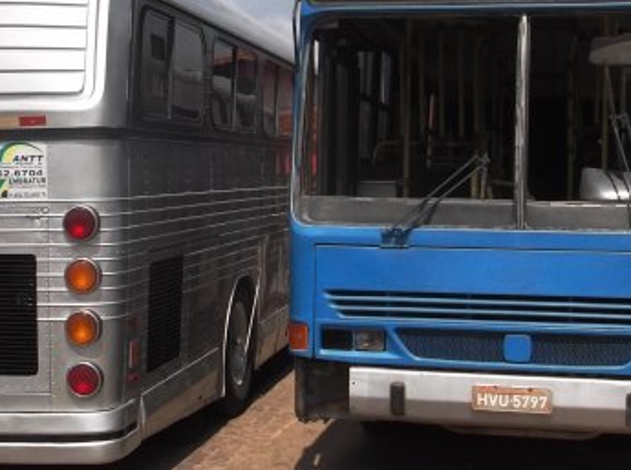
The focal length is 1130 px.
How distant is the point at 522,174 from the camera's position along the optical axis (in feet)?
19.7

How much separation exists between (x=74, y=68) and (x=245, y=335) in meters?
3.60

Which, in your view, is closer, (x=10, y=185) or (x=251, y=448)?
(x=10, y=185)

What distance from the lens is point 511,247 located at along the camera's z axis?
5.97 meters

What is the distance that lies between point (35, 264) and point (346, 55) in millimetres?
2154

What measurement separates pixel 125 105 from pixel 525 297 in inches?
92.5

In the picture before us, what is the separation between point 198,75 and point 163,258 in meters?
1.49

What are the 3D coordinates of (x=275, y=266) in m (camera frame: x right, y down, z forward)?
(-0.36, 0.28, 10.15)

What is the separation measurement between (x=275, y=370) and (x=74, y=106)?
560 centimetres

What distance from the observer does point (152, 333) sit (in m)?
6.64

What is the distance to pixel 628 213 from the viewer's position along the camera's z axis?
5937mm

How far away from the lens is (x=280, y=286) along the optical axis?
10.4 m

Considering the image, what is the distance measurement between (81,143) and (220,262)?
8.18 ft

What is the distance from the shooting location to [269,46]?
32.5 ft

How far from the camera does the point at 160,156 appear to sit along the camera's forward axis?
6.70m

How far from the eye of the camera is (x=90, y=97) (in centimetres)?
586

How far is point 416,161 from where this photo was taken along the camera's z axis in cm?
671

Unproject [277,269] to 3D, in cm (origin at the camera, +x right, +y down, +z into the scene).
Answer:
(-35, 31, 1024)

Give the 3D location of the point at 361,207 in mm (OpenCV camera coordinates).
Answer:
(250, -152, 6287)

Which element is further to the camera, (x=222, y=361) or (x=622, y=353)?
(x=222, y=361)
